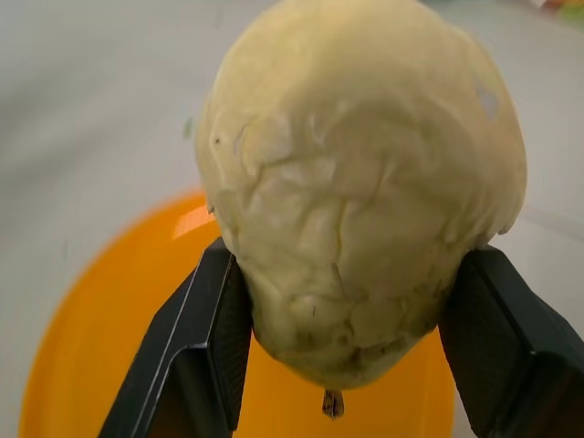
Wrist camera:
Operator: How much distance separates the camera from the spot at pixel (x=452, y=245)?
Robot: 0.066m
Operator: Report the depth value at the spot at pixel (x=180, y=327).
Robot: 0.060m
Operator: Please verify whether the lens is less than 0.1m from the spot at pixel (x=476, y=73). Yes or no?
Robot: yes
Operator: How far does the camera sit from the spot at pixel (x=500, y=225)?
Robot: 0.071m
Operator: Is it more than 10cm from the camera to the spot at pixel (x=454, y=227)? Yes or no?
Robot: no
